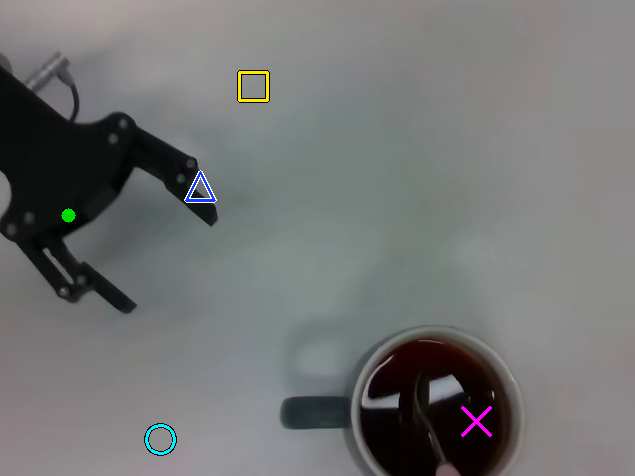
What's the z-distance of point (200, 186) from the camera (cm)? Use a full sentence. In camera coordinates, point (200, 186) has a depth of 41 cm.
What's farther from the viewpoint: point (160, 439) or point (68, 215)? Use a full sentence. Between point (160, 439) and point (68, 215), the more distant from the lens is point (160, 439).
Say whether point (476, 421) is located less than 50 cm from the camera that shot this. yes
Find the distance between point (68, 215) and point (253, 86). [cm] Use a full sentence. A string stretched from point (68, 215) to point (253, 86) would measure 18 cm.
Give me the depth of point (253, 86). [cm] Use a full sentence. Along the camera's viewing axis, point (253, 86) is 43 cm out.
